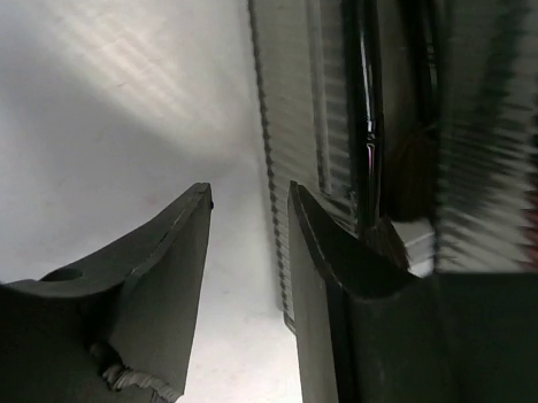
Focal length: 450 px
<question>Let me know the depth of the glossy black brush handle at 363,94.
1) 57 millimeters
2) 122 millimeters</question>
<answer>2)</answer>
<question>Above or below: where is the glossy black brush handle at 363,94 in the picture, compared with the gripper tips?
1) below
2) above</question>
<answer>2)</answer>
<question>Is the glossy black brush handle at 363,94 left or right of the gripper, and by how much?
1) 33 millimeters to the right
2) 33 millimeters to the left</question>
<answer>1)</answer>
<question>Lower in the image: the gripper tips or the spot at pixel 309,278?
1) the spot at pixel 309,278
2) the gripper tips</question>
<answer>1)</answer>
